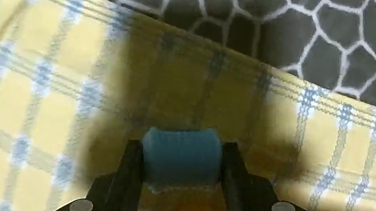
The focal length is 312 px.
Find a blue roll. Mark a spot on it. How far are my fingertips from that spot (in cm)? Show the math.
Where the fingertips would meet: pixel (184, 155), depth: about 12.9 cm
Blue roll: pixel (182, 156), depth: about 11.0 cm
Ahead = object depth - fingertip depth = 11.0 - 12.9 = -1.9 cm
Right of the fingertips: about -0.1 cm
Down from the fingertips: about -0.5 cm
Total distance = sqrt(ahead^2 + right^2 + down^2) = sqrt((-1.9)^2 + (-0.1)^2 + (-0.5)^2) = 2.0 cm
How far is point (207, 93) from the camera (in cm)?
16.9
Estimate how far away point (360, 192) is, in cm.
17.0
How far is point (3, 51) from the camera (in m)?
0.164
